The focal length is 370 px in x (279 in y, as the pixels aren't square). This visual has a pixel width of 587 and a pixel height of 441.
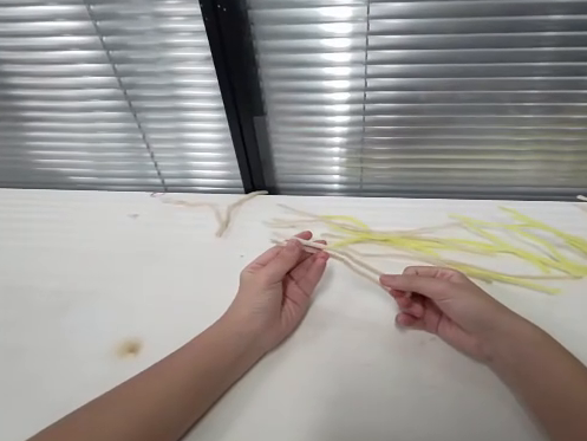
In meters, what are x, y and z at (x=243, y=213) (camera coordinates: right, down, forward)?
(-0.068, -0.013, 0.523)

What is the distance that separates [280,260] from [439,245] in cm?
21.4

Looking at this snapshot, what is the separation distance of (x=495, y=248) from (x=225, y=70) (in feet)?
1.409

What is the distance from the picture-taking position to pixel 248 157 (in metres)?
0.536

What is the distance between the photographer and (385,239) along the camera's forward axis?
0.460 m

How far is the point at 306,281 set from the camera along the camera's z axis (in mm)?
369

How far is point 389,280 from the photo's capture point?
336mm

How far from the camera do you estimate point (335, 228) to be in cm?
48.6

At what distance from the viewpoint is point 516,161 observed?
2.024 ft

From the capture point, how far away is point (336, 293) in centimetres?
41.2

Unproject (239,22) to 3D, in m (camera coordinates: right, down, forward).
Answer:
(-0.064, -0.304, 0.397)

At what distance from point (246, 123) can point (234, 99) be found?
1.81 inches

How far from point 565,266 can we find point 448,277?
0.168m

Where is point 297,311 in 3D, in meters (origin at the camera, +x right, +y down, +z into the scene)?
(0.004, 0.111, 0.367)

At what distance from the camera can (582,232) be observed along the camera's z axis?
1.441 feet

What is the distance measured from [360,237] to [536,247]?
20.6cm

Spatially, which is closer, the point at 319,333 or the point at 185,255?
the point at 319,333

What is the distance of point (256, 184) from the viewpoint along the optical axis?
1.897ft

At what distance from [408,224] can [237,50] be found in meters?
0.356
